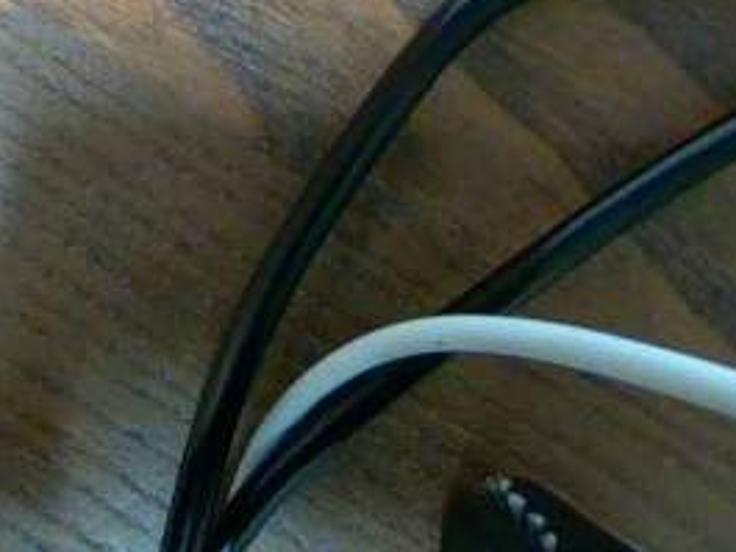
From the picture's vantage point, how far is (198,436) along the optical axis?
0.10m

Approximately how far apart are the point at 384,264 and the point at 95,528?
1.72 inches

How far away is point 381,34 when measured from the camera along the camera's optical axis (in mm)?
92

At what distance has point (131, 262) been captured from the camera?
9.4 cm

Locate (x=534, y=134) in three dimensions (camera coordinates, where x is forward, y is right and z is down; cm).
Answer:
(9.6, 1.6, -1.5)

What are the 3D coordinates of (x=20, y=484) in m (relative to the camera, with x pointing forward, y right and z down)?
(0.098, -0.039, 0.024)

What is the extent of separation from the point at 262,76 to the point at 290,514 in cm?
4.8

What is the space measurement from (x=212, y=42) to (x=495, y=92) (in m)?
0.03

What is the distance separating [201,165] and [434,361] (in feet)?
0.10

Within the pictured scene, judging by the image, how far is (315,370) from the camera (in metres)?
0.10

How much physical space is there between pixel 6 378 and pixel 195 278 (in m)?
0.02

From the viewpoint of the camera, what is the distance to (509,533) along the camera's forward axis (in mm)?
95

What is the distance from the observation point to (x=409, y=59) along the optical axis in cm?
9.2

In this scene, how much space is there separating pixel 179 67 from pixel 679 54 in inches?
1.97

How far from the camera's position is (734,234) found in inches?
3.94

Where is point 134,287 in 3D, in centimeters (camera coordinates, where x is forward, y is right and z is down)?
(9.5, -2.5, 0.1)

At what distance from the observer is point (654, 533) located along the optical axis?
10.6 centimetres

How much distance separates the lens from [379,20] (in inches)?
3.63
